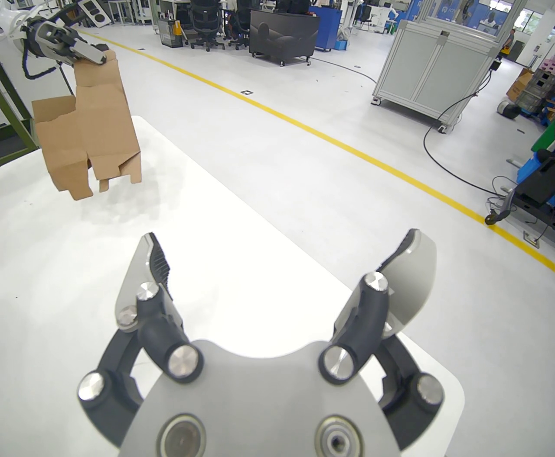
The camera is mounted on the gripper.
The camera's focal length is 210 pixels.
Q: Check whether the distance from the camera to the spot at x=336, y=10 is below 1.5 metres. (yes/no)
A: No
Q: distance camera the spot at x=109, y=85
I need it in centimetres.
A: The depth is 33.0 centimetres.
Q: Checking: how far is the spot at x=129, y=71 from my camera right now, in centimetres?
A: Approximately 255.1 centimetres.
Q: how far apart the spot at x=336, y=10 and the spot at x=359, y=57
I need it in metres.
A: Estimated: 0.963 metres.
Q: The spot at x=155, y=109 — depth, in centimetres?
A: About 193.5 centimetres.
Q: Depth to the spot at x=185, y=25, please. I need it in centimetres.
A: About 329.3 centimetres.
